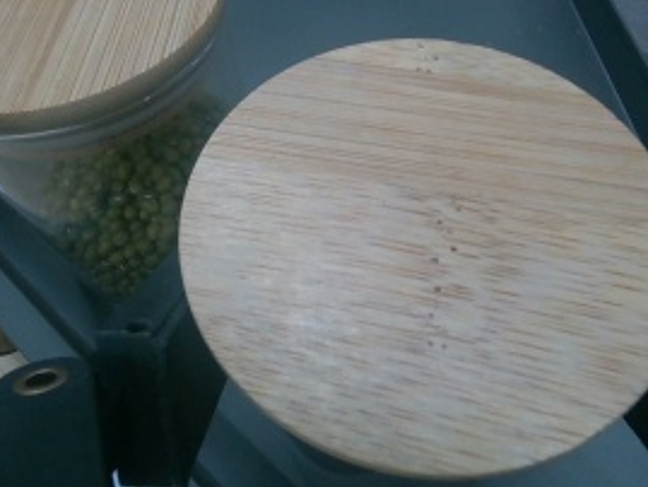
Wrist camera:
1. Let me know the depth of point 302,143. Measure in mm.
64 mm
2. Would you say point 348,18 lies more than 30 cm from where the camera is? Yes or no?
No
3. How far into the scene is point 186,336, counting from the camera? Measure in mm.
73 mm
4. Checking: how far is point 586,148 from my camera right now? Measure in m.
0.061 m
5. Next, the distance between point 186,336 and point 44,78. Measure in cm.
4.9 cm
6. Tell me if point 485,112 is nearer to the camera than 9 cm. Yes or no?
Yes
